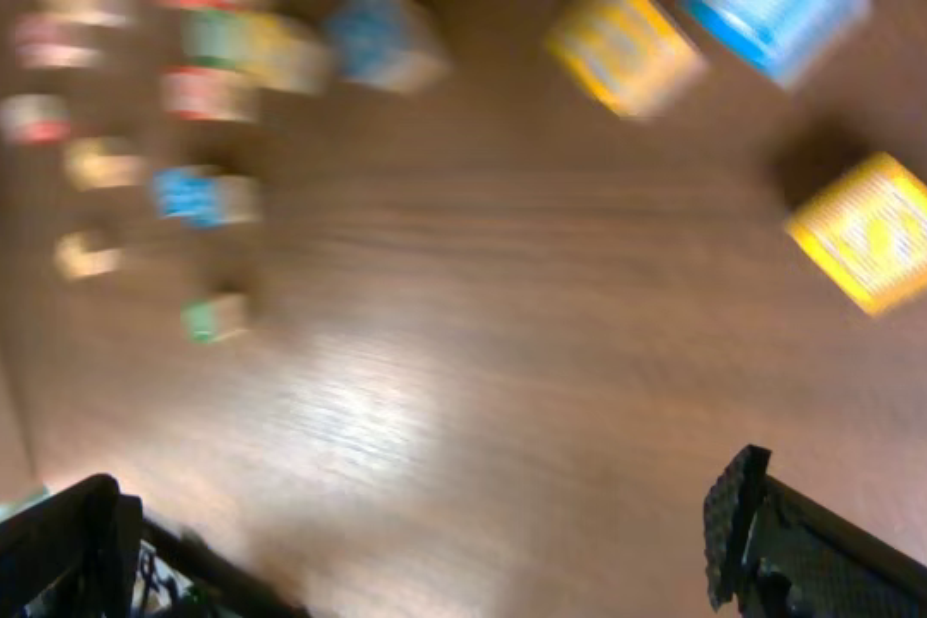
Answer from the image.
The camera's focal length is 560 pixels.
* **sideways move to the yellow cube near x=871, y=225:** Right by 136 mm
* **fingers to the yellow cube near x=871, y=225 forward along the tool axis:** 83 mm
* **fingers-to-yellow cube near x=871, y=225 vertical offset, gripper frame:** Up by 27 mm
